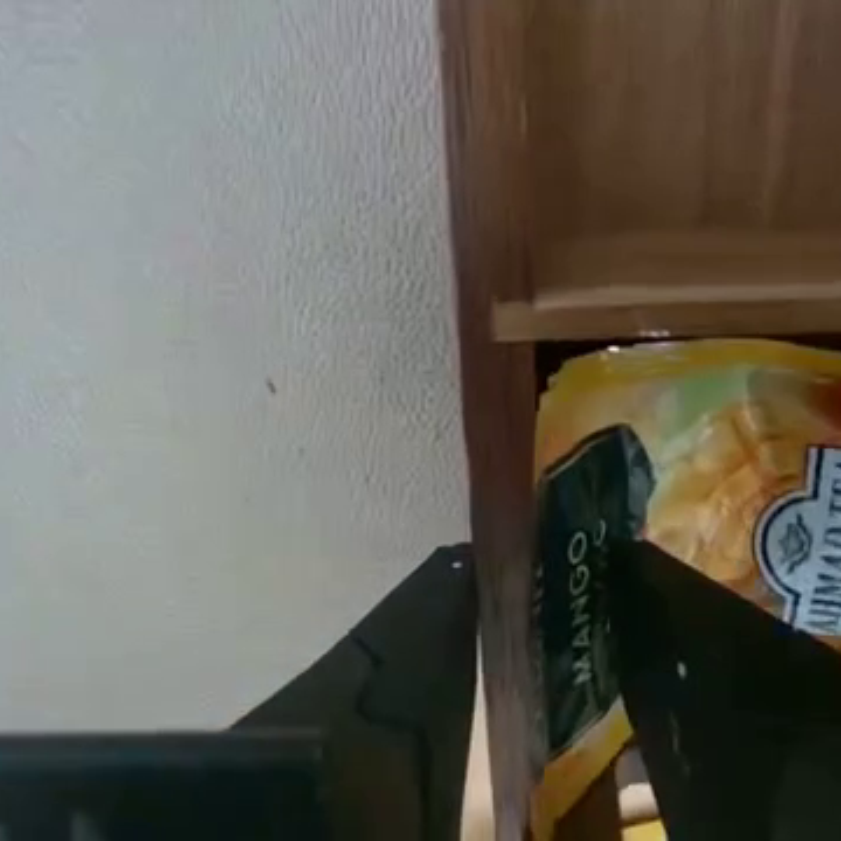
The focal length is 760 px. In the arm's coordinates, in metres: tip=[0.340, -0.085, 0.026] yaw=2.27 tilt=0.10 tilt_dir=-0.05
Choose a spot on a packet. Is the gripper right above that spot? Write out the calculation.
Packet: pixel (737, 452)
Going straight down, the gripper lands at: (536, 559)
Offset right in the picture: about 0.028 m
Offset up in the picture: about 0.016 m
Picture right, in the arm's axes = (cos(yaw), sin(yaw)) = (cos(2.27), sin(2.27)) = (-0.644, 0.765)
Picture up, in the arm's axes = (-sin(yaw), cos(yaw)) = (-0.765, -0.644)
Move = offset right * picture right + offset up * picture up = 0.028 * (-0.644, 0.765) + 0.016 * (-0.765, -0.644) = (-0.030, 0.011) m
New position = tip + move = (0.340, -0.085) + (-0.030, 0.011) = (0.310, -0.074) m
Length of the move = sqrt((-0.030)^2 + 0.011^2) = 0.032 m
Lined up (within 0.02 m)? 0.032 >= 0.02, so no
